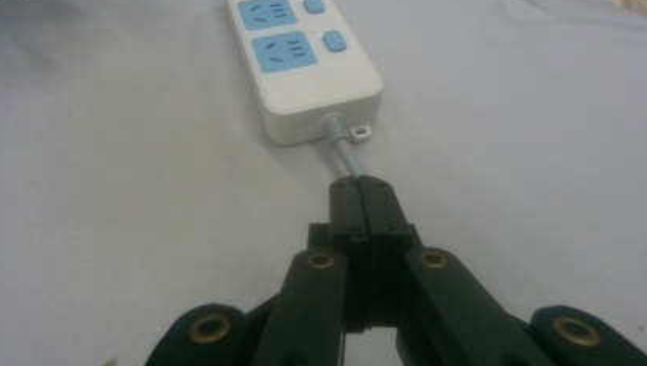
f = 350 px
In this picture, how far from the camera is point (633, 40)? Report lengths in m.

0.278 m

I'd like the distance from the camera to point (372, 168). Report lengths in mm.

202 mm

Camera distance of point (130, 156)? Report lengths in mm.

200 mm

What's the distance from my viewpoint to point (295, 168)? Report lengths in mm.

201 mm

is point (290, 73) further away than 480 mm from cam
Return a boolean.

false

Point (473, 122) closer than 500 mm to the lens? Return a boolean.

true

